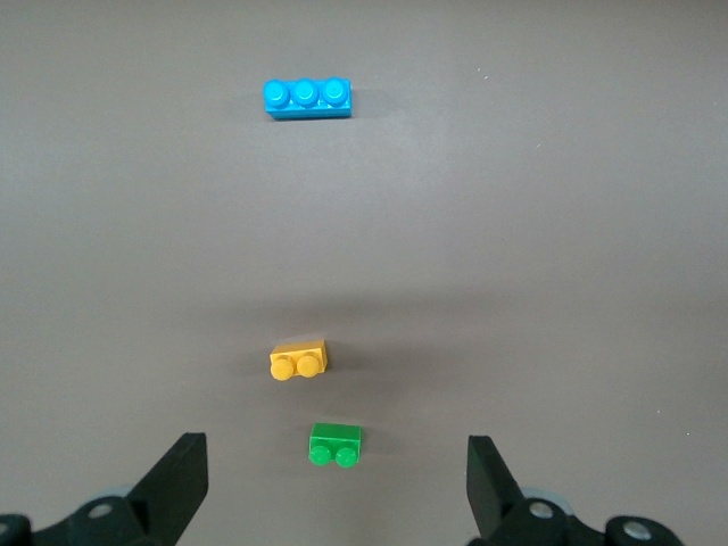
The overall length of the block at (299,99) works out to 9.3cm.
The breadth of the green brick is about 4.1cm.
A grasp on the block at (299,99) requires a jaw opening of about 4.1cm.
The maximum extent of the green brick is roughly 6.3cm.
